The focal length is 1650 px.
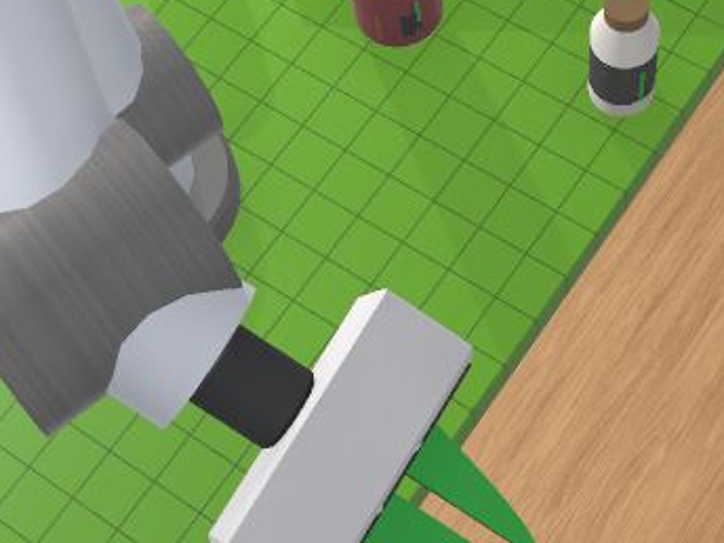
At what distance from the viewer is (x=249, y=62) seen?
1.22m

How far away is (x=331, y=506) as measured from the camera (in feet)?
2.47

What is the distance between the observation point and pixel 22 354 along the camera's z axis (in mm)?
710

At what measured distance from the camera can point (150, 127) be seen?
103.3cm

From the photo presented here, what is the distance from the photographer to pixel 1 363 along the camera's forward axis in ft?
2.32

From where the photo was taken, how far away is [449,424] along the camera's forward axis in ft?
3.56
